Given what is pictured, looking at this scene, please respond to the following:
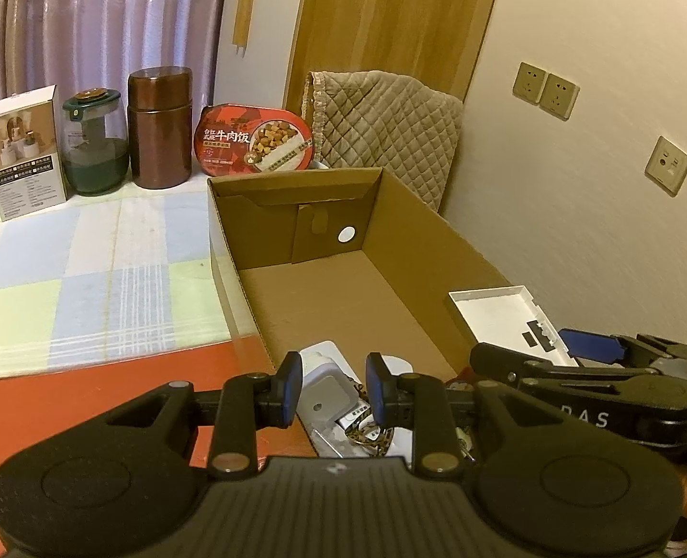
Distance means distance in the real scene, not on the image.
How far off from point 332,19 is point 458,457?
74.1 cm

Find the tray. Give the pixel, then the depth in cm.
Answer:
[499, 314], 23.6 cm

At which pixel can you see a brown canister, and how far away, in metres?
(160, 127), 0.475 metres

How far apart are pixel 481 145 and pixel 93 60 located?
138.6 centimetres

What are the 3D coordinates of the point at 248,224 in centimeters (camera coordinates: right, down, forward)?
(-10.6, -6.1, 38.8)

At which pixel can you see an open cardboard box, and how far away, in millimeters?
(293,180), 376 millimeters

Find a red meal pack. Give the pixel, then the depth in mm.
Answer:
(254, 137), 562 mm

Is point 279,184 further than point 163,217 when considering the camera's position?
No

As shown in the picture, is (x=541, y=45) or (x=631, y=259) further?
(x=541, y=45)

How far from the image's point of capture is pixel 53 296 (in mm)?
327

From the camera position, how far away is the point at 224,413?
0.078 metres

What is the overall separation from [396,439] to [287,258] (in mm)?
265

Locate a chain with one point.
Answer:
[369, 438]

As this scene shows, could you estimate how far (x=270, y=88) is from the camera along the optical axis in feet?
2.323

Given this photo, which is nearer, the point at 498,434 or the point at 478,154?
the point at 498,434

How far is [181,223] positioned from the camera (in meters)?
0.477

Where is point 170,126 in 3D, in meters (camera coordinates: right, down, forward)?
(-0.274, -0.243, 0.485)

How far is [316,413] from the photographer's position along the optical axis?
26.4 centimetres

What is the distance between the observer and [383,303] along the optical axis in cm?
43.9

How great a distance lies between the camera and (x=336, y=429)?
266 mm

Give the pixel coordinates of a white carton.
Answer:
[25, 156]

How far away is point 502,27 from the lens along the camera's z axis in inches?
26.83

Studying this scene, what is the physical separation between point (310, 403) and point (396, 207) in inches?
10.11
